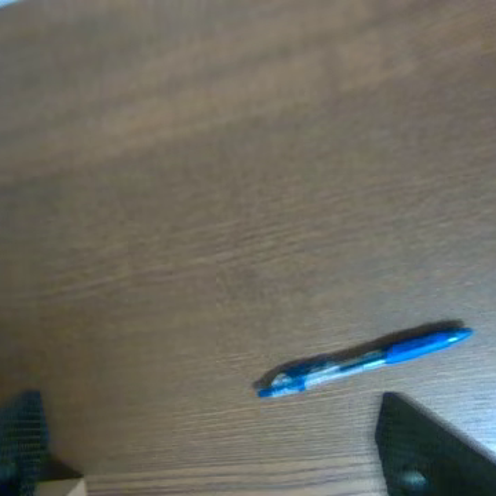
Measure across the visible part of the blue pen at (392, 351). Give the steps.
True span: about 14.3 cm
Edges: (259, 390), (468, 329)
Apparent span = sqrt((468 - 259)^2 + (390 - 329)^2) = 218 px
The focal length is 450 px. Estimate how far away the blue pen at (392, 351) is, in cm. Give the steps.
Distance = focal length * true span / apparent span = 450 * 14.3 / 218 = 29.5 cm
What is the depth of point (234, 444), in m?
0.318
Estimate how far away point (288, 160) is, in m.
0.317
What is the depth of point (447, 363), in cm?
29.3
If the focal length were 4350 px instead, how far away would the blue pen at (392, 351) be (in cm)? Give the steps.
Distance = focal length * true span / apparent span = 4350 * 14.3 / 218 = 285.3 cm
